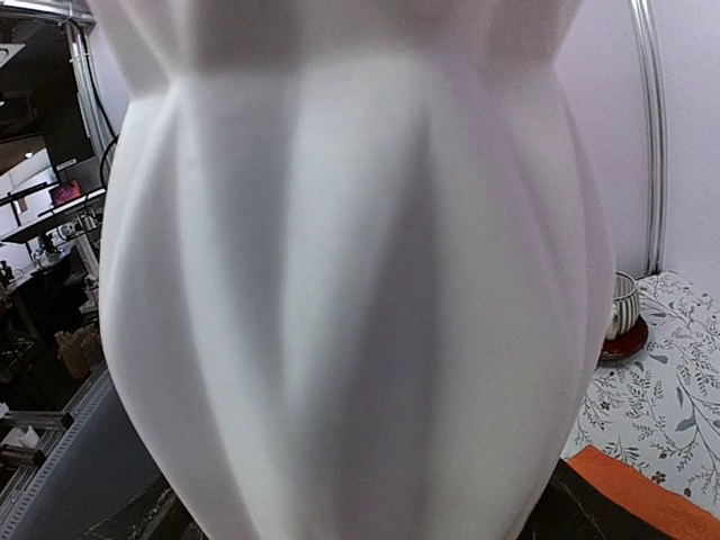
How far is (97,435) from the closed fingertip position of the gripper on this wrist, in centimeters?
70.3

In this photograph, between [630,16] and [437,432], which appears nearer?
[437,432]

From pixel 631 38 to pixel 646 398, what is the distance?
0.62 metres

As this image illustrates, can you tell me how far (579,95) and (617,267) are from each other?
36.0 centimetres

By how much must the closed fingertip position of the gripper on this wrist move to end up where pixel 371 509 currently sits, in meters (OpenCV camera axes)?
(0.000, -0.021, -0.050)

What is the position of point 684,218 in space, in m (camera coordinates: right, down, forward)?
(0.611, -0.094, 0.541)

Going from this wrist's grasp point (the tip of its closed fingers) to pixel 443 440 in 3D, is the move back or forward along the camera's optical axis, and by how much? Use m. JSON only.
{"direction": "back", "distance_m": 0.048}

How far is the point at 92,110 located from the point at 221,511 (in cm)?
77.2

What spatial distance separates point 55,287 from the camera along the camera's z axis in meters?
2.62

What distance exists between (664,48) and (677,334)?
500 millimetres

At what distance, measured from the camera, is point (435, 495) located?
4.4cm

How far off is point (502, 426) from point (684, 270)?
80.7 centimetres

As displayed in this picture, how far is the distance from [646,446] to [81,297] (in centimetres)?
359.4

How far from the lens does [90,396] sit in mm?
660

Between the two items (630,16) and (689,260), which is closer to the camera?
(630,16)

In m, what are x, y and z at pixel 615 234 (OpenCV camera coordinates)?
(0.510, -0.068, 0.650)

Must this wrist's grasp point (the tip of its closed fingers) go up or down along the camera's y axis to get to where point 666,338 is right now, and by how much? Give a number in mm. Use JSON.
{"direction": "down", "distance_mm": 55}

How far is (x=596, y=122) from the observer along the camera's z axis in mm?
567

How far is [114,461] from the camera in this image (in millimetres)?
474

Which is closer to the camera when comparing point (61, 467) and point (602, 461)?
point (602, 461)

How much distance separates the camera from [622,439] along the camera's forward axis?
34.4cm

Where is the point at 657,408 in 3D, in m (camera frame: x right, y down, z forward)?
(0.371, 0.176, 0.358)

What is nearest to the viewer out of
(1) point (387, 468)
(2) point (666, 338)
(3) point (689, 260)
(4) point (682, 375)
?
(1) point (387, 468)

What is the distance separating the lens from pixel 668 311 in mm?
508

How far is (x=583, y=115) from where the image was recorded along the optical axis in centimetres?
56.4

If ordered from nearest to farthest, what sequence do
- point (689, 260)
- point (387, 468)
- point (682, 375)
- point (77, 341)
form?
point (387, 468) < point (682, 375) < point (689, 260) < point (77, 341)

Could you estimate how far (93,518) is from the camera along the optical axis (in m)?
0.37
